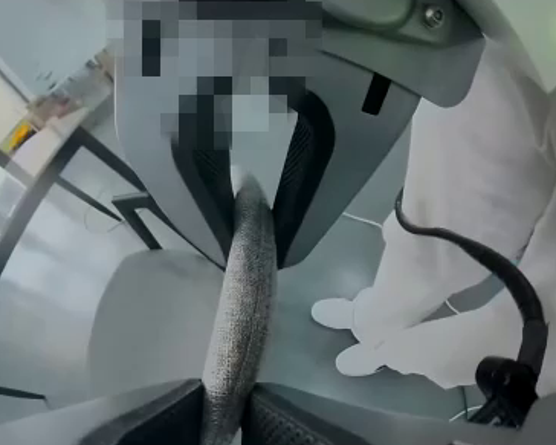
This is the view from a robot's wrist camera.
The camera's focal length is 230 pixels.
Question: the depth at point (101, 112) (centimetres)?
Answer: The camera is 285.2 centimetres from point (101, 112).

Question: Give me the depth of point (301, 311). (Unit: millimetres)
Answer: Approximately 878 millimetres.

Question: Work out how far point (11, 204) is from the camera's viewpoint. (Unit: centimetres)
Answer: Maybe 34.5 centimetres.

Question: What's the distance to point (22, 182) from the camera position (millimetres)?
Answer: It's about 392 millimetres away.

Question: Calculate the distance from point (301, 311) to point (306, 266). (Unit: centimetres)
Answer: roughly 19.1 centimetres

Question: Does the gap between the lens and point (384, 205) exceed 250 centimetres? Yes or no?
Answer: No.

